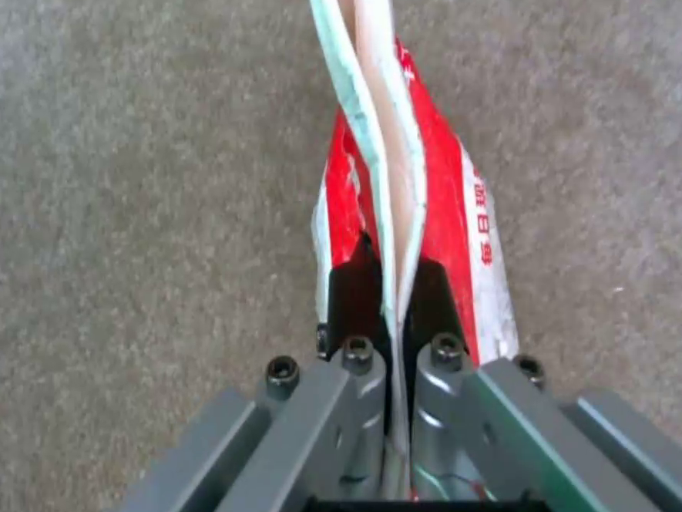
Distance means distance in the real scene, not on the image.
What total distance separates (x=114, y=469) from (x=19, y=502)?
0.126ft

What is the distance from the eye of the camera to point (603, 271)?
155 millimetres

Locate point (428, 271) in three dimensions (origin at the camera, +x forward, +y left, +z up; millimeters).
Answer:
(119, -28, -4)

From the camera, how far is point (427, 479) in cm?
9.9

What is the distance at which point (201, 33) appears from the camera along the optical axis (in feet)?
0.59

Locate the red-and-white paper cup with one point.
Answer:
(428, 202)

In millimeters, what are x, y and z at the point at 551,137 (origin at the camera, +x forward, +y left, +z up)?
(165, -93, 39)

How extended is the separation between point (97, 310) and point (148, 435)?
46 mm

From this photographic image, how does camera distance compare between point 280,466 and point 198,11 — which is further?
point 198,11

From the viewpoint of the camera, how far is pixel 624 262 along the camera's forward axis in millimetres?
156

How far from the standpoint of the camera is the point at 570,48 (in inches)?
6.73

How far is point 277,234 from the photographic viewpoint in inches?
6.42

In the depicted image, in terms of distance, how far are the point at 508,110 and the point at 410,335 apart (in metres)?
0.11

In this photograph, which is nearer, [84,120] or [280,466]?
[280,466]

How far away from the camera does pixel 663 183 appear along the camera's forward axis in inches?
6.30

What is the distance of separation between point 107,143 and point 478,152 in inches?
6.65

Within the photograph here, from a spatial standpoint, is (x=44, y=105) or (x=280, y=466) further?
(x=44, y=105)

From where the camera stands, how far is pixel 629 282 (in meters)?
0.15
